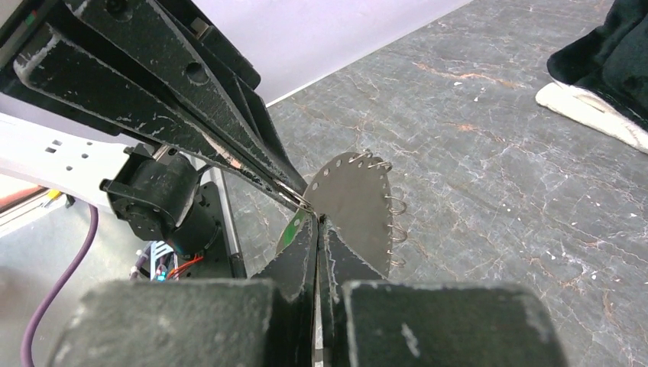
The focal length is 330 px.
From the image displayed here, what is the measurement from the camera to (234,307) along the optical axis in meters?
0.032

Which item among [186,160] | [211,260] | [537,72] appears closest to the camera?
[186,160]

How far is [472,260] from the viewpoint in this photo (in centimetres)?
32.3

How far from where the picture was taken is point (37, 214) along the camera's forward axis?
2.052 ft

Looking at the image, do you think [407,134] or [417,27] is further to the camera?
[417,27]

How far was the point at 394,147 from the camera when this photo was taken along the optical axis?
0.448 m

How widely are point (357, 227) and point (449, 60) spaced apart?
456 mm

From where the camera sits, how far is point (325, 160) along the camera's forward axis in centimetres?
47.5

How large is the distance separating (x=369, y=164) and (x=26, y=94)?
148 mm

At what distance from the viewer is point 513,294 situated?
1.27 inches

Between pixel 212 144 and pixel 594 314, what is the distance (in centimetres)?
32.0

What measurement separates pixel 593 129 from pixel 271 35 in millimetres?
516

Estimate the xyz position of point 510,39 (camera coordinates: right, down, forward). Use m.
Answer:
(0.296, -0.228, 0.514)

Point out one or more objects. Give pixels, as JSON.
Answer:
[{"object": "silvery-grey keyring", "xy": [353, 200]}]

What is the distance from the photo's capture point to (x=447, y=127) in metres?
0.442

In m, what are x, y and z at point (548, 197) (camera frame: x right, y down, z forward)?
(0.233, 0.013, 0.338)

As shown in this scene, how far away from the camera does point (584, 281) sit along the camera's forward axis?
0.282 meters

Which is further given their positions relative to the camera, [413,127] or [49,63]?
[413,127]
